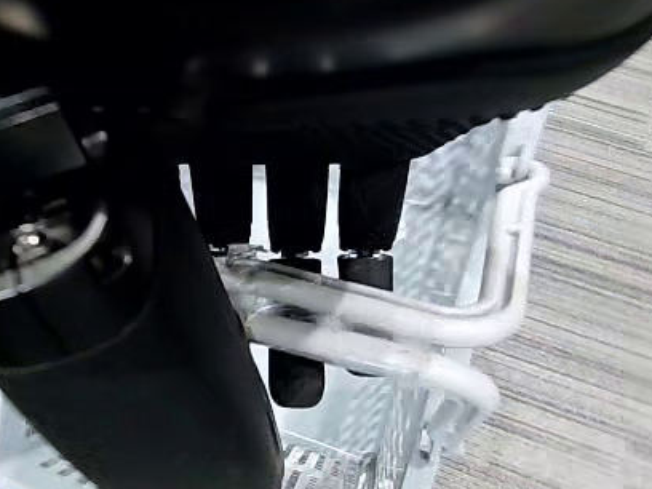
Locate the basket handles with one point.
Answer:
(376, 323)

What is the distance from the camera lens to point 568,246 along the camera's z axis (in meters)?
0.794

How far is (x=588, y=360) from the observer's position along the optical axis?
0.694 meters

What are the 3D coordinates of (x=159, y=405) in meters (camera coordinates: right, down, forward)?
(-0.024, 0.023, 0.064)

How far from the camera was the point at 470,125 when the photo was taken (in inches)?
2.72

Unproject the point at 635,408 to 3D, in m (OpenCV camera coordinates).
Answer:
(0.400, 0.217, 0.661)

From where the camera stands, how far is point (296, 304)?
0.298 ft

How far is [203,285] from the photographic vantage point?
66mm

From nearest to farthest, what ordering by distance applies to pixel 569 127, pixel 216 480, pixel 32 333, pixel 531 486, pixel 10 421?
pixel 32 333 → pixel 216 480 → pixel 10 421 → pixel 531 486 → pixel 569 127

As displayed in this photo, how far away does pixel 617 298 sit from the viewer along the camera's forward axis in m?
0.750

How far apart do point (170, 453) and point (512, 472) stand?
647 mm

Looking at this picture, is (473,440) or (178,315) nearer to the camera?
(178,315)

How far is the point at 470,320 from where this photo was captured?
0.095m

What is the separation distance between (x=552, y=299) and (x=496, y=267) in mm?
688

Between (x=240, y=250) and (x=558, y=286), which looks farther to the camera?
(x=558, y=286)

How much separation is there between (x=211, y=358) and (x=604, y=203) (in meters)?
0.898

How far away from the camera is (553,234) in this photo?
0.806 metres

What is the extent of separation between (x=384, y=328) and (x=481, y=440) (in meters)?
0.617
